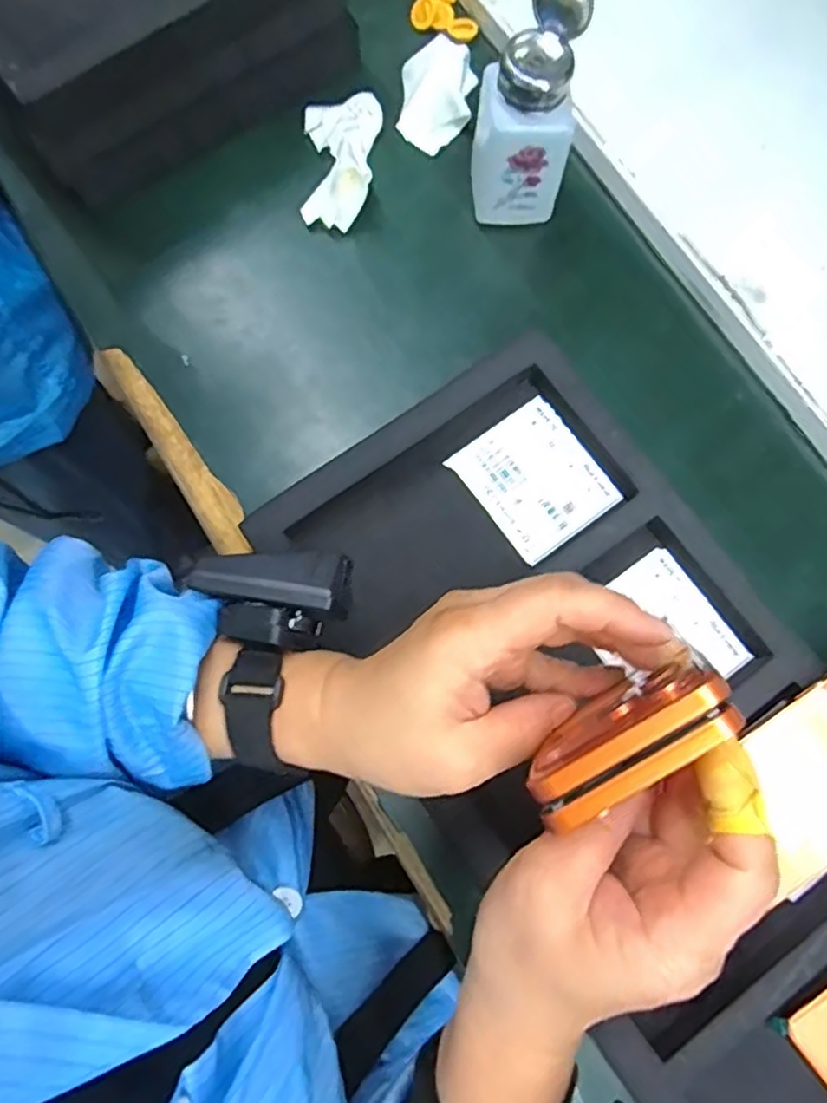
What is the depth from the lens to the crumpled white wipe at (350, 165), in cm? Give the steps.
Opposite edges: (349, 97), (344, 234)
Actual span parallel to the image plane ≈ 9.2 cm
Span in the image = √((349 − 344)² + (234 − 97)²) = 137 px
Focal length ≈ 680 px
Depth = focal length × actual span ÷ span in the image = 680 × 9.2 ÷ 137 = 45.7 cm
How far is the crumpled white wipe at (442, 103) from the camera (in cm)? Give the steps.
Opposite edges: (445, 35), (422, 153)
Actual span parallel to the image plane ≈ 8.4 cm
Span in the image = √((445 − 422)² + (153 − 35)²) = 120 px
Depth = focal length × actual span ÷ span in the image = 680 × 8.4 ÷ 120 = 47.6 cm
